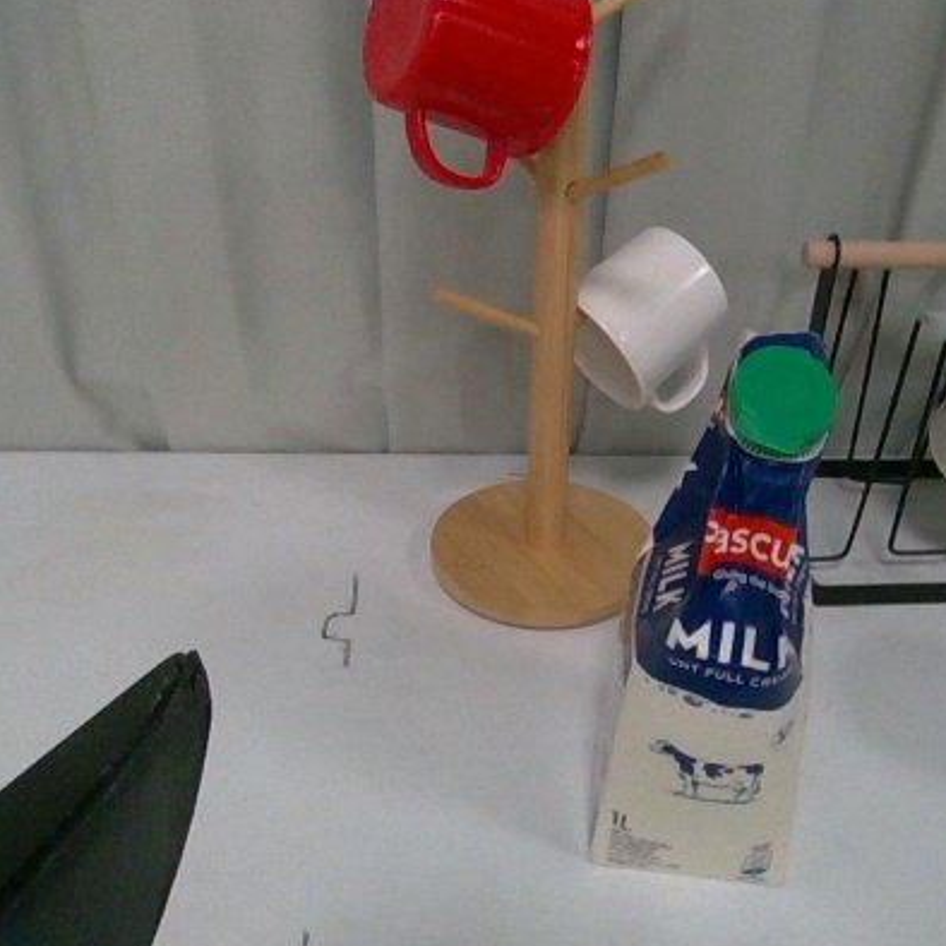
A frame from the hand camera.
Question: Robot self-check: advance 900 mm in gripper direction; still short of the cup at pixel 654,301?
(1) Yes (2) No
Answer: (2)

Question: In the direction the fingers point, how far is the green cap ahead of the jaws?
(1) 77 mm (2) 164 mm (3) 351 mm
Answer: (2)

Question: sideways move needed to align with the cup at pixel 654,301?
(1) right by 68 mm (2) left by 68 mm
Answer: (1)

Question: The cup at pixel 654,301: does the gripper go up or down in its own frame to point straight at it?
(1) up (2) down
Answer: (2)

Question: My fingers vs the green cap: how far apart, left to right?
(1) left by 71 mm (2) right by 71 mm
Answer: (2)

